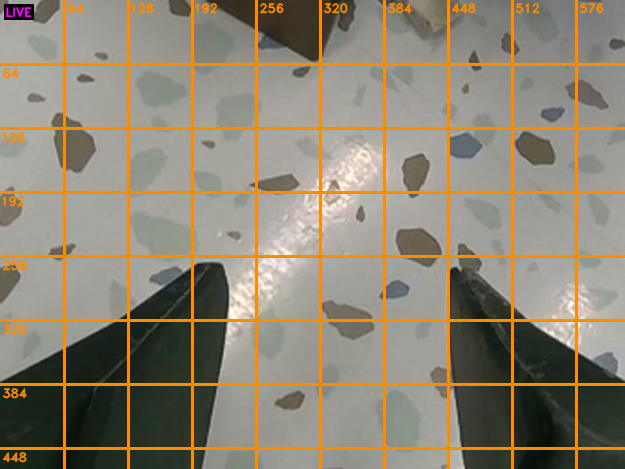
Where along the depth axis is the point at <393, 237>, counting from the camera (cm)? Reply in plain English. About 28.1 cm.
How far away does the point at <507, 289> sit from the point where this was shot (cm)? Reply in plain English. Maybe 28.1 cm.
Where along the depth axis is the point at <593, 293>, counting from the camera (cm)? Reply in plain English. Around 28.5 cm.
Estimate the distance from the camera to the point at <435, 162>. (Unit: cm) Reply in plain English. It's about 29.2 cm away.
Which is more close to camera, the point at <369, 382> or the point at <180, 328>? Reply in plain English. I'd say the point at <180, 328>.
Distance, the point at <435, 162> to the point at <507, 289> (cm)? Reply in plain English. Around 6.0 cm, point to point.
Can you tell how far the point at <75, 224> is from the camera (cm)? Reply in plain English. I'd say 26.6 cm.
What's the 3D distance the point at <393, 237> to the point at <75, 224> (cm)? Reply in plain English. Roughly 11.9 cm.
